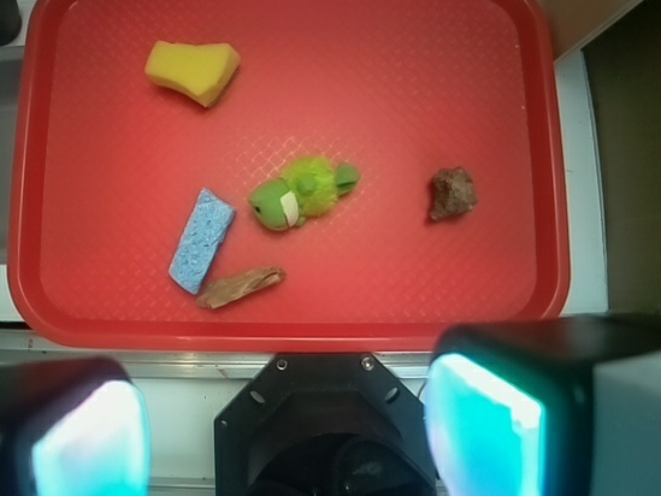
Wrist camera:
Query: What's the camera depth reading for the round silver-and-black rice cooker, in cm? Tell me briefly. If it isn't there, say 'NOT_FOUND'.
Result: NOT_FOUND
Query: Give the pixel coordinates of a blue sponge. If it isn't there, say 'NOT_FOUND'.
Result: (202, 240)
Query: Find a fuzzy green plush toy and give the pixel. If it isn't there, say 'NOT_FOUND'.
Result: (299, 194)
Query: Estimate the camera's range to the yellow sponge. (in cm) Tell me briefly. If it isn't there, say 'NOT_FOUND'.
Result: 25.7 cm from the camera.
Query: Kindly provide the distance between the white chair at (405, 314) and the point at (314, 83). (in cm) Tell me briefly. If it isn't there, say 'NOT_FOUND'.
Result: NOT_FOUND
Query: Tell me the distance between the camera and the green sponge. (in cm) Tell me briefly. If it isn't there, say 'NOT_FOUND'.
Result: NOT_FOUND
